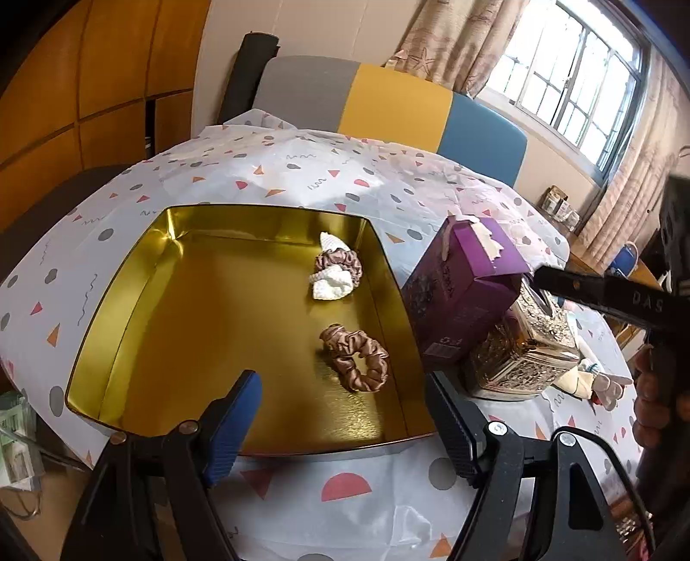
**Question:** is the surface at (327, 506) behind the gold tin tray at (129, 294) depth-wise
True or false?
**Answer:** False.

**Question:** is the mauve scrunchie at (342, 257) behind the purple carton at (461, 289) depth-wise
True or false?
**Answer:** True.

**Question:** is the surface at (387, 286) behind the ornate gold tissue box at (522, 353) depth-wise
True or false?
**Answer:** True.

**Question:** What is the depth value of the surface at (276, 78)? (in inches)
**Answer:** 29.7 in.

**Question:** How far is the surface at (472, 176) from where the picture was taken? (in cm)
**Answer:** 75.0 cm.

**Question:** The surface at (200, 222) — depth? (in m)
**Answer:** 0.310 m.

